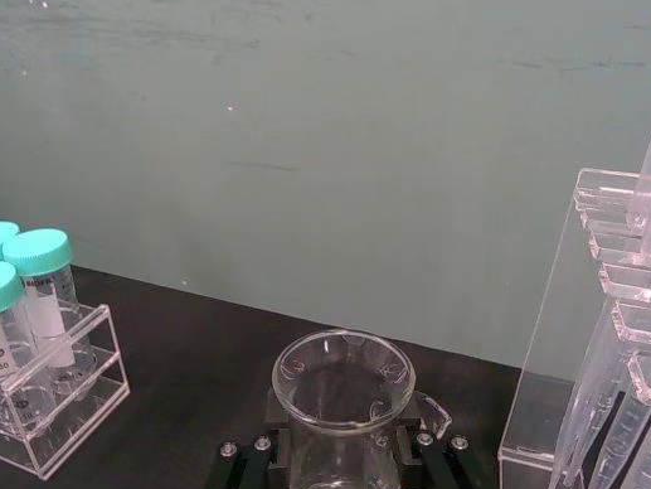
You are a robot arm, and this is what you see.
the spot at <547, 64> range from camera = 22.7 inches.
more remote of the spot at <460, 356> and the spot at <306, 299> = The spot at <306, 299>.
distance between the spot at <460, 356> and the spot at <306, 299> = 21.2 inches.
the spot at <296, 290> z-depth = 35.2 inches.
the spot at <238, 175> depth value = 31.8 inches.
